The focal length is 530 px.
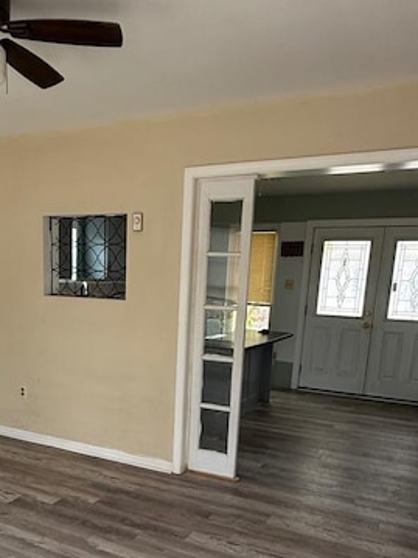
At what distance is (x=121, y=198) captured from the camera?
4.04m

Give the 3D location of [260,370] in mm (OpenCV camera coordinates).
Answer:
(542, 1062, 5926)

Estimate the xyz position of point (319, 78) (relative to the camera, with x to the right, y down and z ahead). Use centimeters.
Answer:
(56, -101, 332)

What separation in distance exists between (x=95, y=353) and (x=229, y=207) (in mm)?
1463

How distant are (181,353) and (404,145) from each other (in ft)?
5.93

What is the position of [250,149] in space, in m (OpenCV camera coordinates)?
(0.23, -0.74, 3.70)

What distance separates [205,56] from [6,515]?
272cm

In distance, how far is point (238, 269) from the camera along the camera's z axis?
12.5 feet

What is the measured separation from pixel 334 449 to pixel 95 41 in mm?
3745

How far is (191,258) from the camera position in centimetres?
382

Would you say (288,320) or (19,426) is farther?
(288,320)

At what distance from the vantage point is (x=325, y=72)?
322 cm

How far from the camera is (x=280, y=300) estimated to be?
741 cm

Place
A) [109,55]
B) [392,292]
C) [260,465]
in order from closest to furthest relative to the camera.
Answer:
1. [109,55]
2. [260,465]
3. [392,292]

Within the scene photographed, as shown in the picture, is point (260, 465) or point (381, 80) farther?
point (260, 465)

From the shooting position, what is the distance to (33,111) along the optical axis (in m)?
3.80

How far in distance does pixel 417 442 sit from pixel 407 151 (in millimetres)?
2881

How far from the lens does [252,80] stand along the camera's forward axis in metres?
3.33

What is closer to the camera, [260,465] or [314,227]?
[260,465]

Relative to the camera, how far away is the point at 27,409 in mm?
4375

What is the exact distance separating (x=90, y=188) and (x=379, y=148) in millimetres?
1979

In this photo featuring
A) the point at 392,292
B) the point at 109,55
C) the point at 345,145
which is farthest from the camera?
the point at 392,292

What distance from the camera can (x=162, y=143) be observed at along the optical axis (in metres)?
3.94
